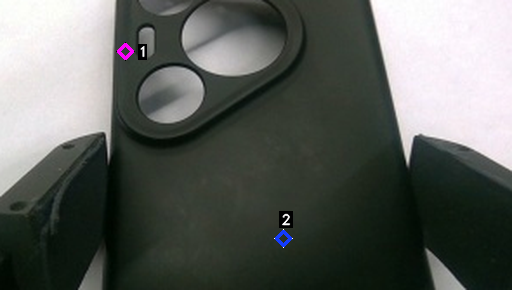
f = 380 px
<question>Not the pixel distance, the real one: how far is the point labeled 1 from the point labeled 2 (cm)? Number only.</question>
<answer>6.1</answer>
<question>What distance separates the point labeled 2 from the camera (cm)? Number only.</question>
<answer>8.4</answer>
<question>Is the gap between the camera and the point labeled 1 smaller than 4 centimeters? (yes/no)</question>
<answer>No</answer>
